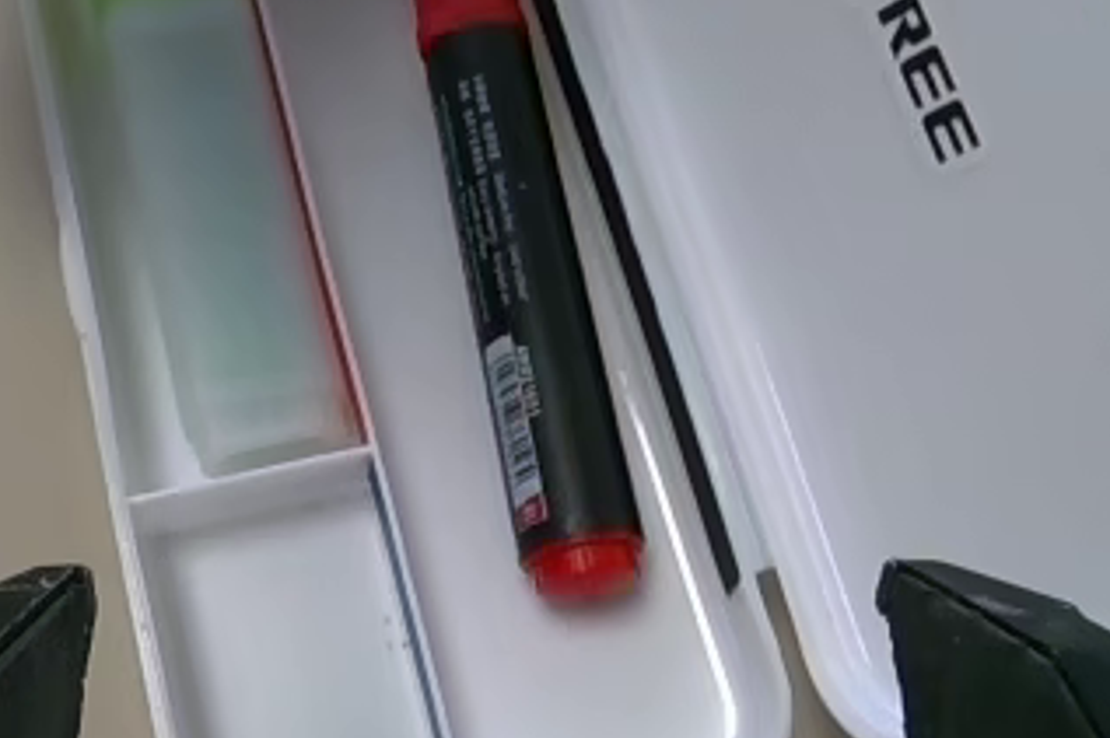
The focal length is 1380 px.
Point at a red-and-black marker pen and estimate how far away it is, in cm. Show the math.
Position in the image: (519, 246)
Edges: (463, 261), (572, 236)
Size in pixels = sqrt((572 - 463)^2 + (261 - 236)^2) = 112 px
Real size: about 1.7 cm
Distance = focal length * real size / size in pixels = 1380 * 1.7 / 112 = 20.9 cm
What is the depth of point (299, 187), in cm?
22.1
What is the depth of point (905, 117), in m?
0.179
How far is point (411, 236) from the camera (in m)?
0.223
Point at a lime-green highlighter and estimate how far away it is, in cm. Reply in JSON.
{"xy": [183, 124], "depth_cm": 22.3}
